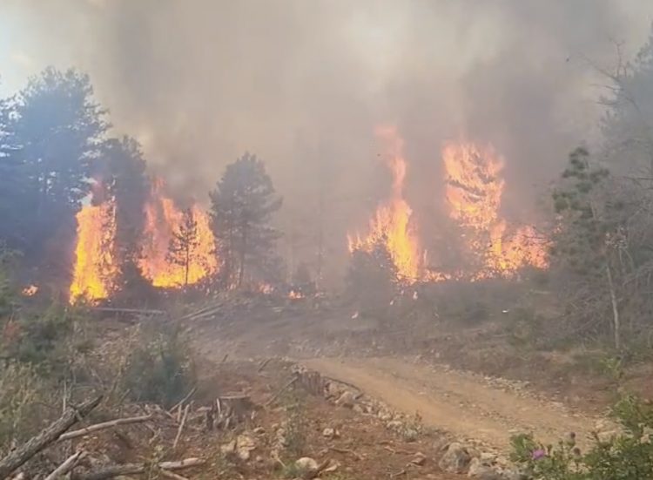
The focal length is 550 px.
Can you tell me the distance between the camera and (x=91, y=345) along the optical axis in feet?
36.9

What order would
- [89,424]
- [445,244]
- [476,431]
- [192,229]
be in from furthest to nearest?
[192,229], [445,244], [476,431], [89,424]

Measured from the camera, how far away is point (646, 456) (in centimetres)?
387

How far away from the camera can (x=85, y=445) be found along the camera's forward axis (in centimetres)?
720

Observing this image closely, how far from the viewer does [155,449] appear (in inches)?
276

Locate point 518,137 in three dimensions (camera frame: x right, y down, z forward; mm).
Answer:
(13288, -7111, 38188)

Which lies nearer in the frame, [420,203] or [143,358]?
[143,358]

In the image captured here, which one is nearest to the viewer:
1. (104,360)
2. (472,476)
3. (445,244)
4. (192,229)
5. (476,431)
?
(472,476)

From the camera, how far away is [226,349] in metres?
23.2

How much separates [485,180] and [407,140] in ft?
32.7

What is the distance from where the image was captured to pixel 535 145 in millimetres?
37344

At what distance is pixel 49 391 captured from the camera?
923 cm

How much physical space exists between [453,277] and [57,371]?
20.1 m

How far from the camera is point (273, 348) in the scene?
75.3 feet

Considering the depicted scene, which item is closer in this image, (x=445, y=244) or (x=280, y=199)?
(x=445, y=244)

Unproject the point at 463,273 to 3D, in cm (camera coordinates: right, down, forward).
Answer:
(685, 165, 2756)

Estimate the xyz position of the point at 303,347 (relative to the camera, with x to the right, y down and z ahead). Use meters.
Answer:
(-0.95, 4.42, 22.77)

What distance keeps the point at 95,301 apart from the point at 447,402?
20018 mm

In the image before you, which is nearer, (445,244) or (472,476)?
(472,476)

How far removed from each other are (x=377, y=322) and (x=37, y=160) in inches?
756

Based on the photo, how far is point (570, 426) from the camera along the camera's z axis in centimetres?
1013

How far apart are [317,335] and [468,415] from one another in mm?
13292

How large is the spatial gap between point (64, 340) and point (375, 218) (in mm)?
31016
